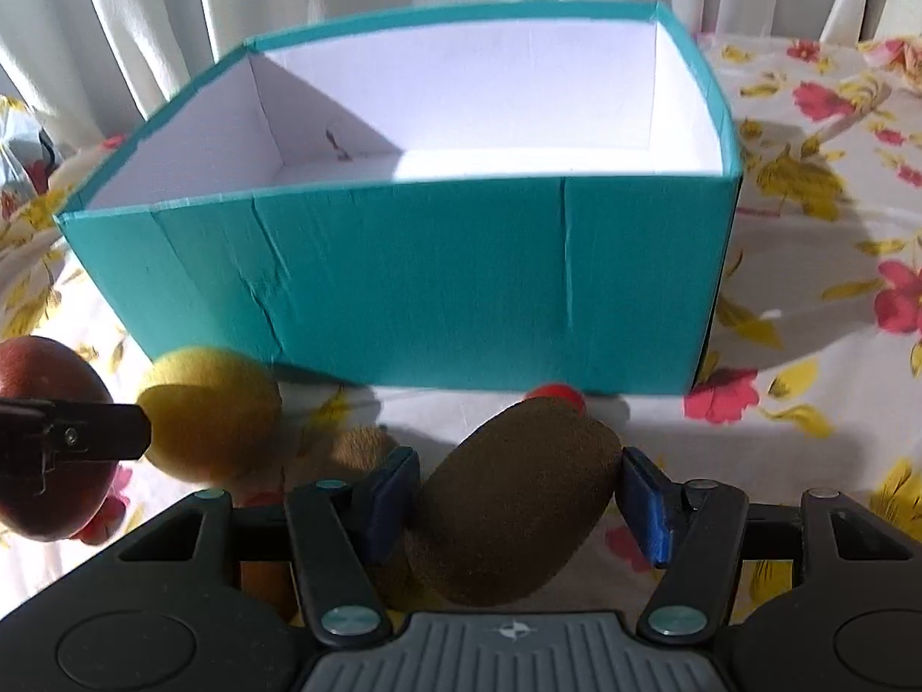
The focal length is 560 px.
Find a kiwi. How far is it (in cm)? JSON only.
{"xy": [505, 511], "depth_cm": 11.4}
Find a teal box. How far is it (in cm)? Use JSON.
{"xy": [488, 196], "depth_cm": 16.1}
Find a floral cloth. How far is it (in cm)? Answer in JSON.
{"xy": [905, 350], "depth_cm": 23.2}
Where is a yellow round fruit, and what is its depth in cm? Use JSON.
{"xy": [211, 404], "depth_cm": 18.9}
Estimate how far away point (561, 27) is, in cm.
30.3
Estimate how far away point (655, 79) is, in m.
0.319
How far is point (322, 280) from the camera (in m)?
0.193
